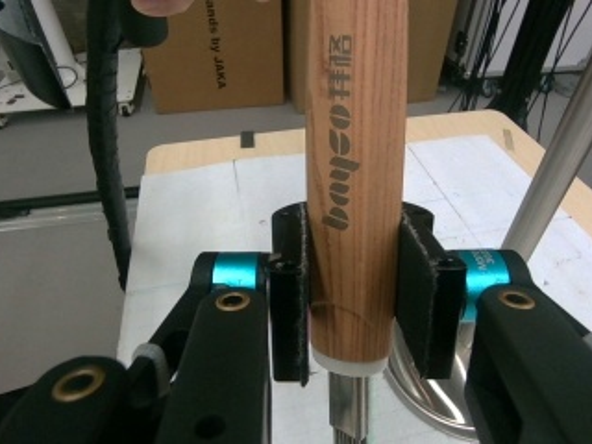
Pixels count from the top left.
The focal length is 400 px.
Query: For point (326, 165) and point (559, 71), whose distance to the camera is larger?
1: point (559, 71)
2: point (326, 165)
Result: 1: point (559, 71)
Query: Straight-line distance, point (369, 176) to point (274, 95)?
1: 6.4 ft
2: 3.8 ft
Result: 1: 6.4 ft
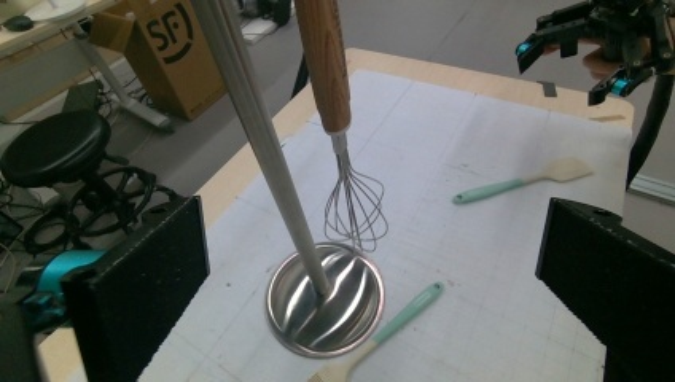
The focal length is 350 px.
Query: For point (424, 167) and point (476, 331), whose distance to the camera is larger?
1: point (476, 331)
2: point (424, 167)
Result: 2: point (424, 167)
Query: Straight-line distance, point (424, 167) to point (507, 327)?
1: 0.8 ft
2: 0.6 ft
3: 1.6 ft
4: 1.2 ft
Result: 1: 0.8 ft
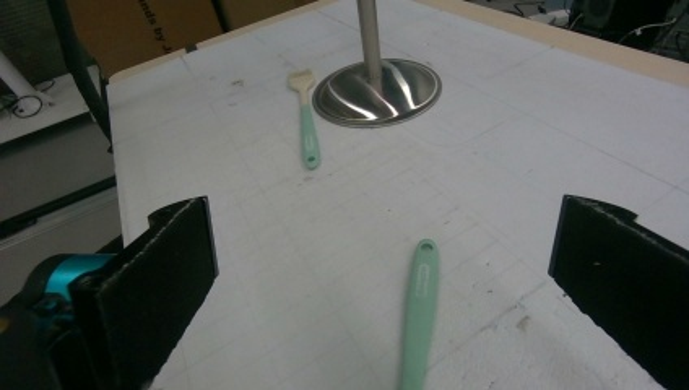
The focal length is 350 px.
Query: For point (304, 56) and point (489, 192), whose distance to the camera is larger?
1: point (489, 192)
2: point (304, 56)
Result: 2: point (304, 56)
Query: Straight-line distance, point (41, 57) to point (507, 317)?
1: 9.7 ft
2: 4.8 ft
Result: 1: 9.7 ft
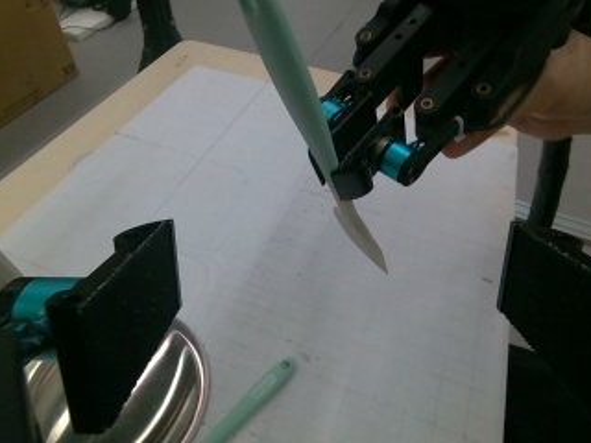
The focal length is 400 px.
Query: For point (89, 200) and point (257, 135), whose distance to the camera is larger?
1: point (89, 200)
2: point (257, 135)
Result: 2: point (257, 135)
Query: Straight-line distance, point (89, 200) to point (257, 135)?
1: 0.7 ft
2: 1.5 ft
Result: 1: 0.7 ft
